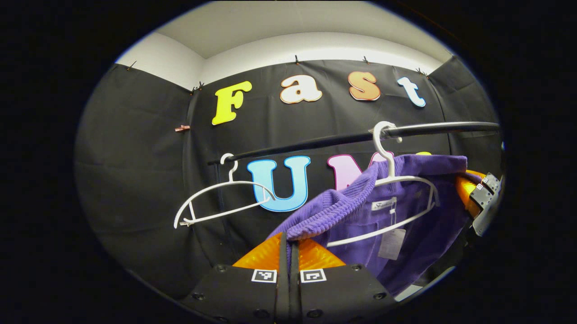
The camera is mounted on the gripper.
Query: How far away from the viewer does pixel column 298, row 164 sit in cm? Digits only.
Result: 71.1
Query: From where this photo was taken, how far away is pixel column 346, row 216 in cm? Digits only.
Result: 12.6
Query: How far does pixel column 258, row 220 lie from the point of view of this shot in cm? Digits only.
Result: 75.6
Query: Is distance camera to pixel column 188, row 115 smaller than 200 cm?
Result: yes
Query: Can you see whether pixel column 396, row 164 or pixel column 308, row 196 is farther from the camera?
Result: pixel column 308, row 196
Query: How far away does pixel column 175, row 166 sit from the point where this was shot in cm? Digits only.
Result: 75.0
